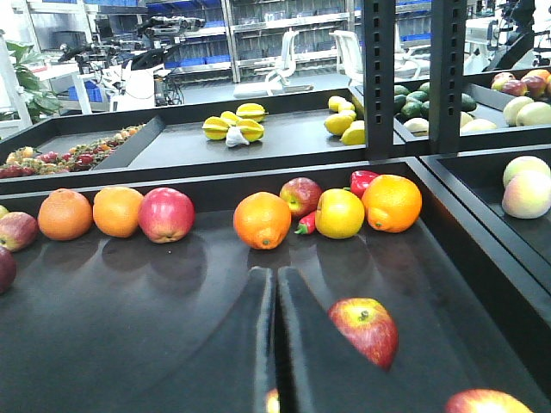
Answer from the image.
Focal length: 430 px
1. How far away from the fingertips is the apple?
31.4 cm.
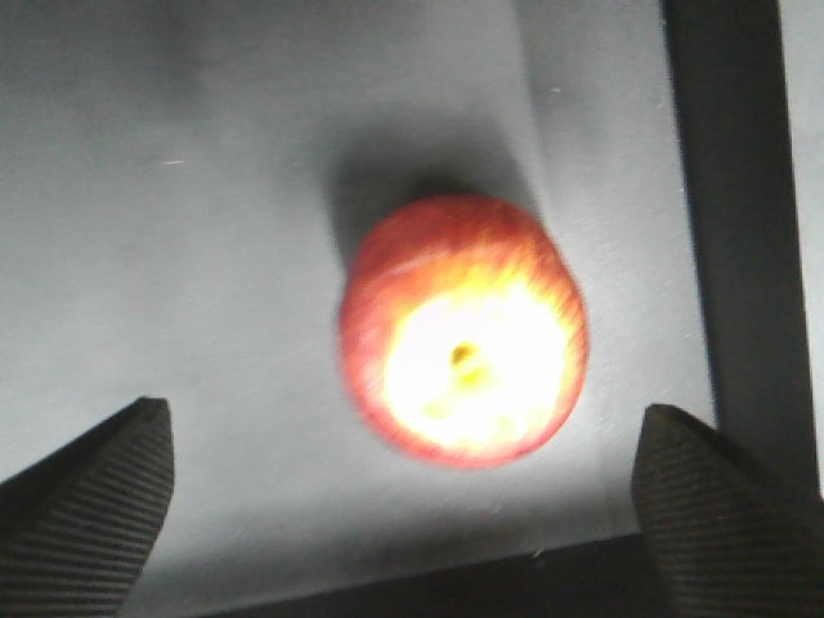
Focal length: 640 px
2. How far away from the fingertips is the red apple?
5.0 cm.
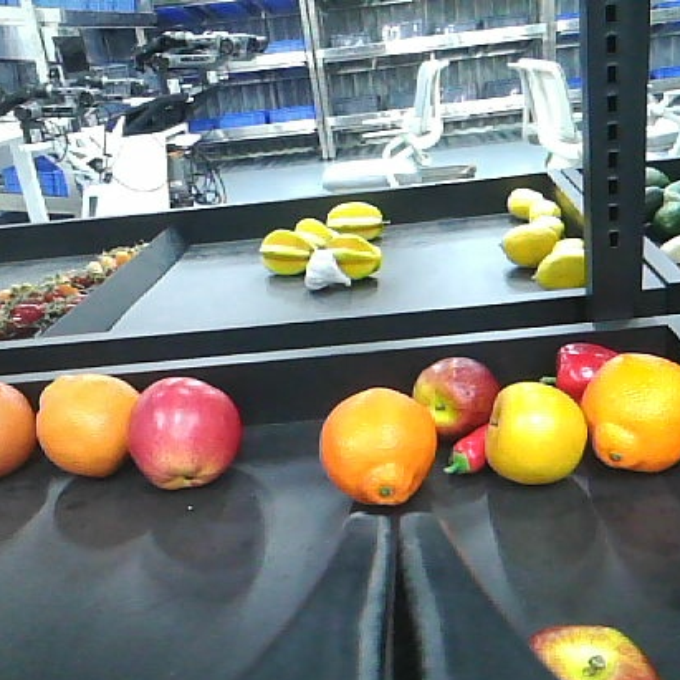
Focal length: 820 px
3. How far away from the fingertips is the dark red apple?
28.8 cm.
